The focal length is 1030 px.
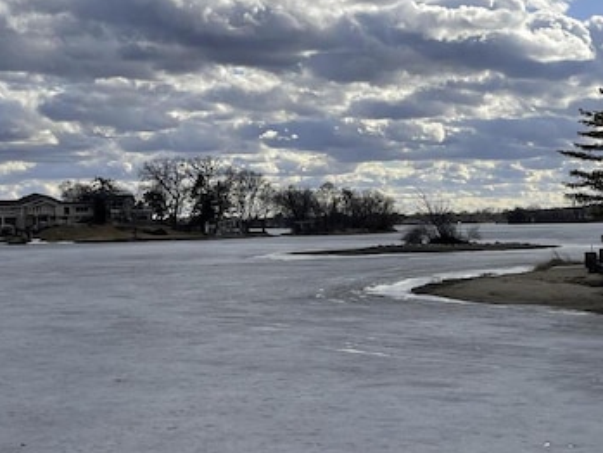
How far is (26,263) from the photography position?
7780cm

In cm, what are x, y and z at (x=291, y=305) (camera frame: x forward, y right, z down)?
(3421, -34, 260)

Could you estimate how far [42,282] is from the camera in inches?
1993

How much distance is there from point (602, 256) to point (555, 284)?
5.71 m

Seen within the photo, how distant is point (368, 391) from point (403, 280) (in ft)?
107

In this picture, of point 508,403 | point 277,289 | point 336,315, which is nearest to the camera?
point 508,403

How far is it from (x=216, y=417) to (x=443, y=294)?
25388 millimetres

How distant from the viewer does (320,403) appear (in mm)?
14166

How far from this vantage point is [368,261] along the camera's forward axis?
70563 mm

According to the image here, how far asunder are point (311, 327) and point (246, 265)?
138 ft

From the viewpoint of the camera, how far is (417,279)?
48623 millimetres

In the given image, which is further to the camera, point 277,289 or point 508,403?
point 277,289

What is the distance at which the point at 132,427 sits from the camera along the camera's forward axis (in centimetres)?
1259

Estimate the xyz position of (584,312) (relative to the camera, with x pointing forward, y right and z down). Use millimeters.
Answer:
(30263, 8277, 2500)

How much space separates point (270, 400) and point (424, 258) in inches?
2531

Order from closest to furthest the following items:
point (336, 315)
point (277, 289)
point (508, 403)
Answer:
point (508, 403)
point (336, 315)
point (277, 289)

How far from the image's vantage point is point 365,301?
3543 centimetres

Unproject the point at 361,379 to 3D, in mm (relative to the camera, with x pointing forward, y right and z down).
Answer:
(16551, 965, 2441)

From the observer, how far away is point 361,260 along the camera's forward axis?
74188mm

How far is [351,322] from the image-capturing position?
2748 centimetres

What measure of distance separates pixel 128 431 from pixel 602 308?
21568 millimetres

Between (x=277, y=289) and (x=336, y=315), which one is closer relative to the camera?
(x=336, y=315)
